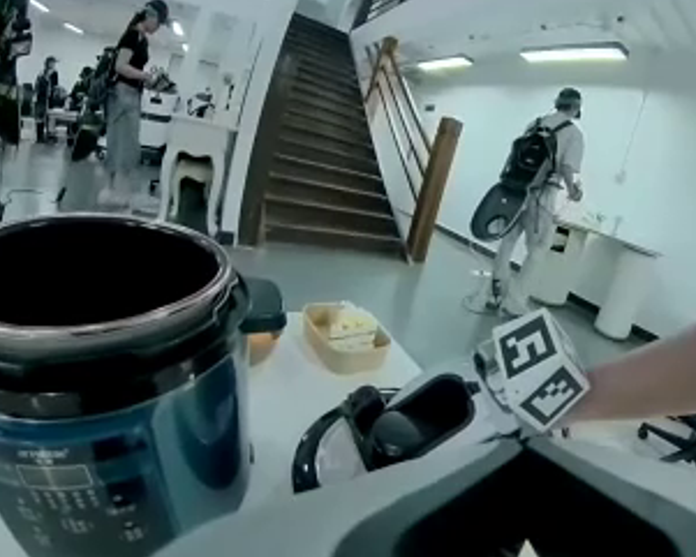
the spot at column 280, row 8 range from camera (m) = 2.19
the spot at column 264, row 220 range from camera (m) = 2.81
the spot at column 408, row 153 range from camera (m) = 3.64
